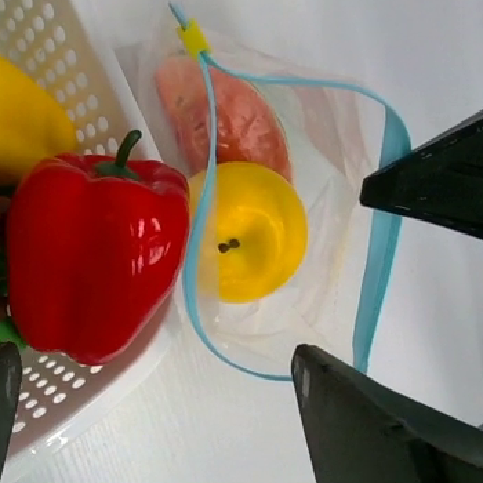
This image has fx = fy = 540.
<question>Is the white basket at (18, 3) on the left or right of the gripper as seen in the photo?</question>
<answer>left</answer>
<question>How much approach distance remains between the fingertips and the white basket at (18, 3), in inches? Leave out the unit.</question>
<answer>8</answer>
